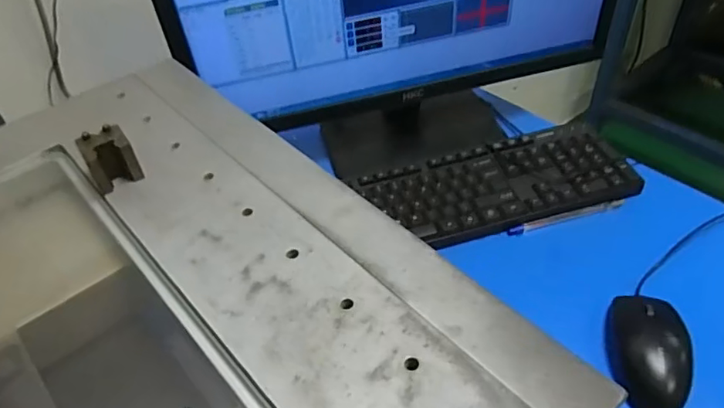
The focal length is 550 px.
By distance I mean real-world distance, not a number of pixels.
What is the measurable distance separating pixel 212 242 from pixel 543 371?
8.03 inches

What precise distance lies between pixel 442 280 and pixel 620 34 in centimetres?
125.0

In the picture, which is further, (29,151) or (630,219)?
(630,219)

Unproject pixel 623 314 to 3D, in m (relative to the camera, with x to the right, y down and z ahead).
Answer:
(0.231, 0.098, 0.489)

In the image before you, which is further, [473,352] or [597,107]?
[597,107]

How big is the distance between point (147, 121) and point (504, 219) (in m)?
0.366

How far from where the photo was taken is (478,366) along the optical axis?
27.1 cm

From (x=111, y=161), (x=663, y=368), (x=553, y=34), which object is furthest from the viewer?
(x=553, y=34)

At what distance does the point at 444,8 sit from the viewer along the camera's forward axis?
60.1 cm

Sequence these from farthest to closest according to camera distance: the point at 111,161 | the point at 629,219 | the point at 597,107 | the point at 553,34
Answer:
the point at 597,107, the point at 553,34, the point at 629,219, the point at 111,161

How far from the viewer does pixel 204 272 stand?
326 millimetres

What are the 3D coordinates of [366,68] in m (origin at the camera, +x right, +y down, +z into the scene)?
(0.005, -0.153, 0.626)

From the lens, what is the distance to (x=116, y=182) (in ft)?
1.271

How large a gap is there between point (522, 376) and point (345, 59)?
17.06 inches

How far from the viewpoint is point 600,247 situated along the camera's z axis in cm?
57.3

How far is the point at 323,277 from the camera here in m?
0.317

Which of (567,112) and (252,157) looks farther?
(567,112)

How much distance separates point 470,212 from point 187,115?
12.18 inches

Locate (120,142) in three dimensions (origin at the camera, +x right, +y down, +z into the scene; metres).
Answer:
(-0.161, -0.041, 0.371)

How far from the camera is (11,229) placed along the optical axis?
37.6cm

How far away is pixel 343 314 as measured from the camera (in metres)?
0.299

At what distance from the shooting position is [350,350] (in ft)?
0.928

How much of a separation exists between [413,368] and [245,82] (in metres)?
0.419
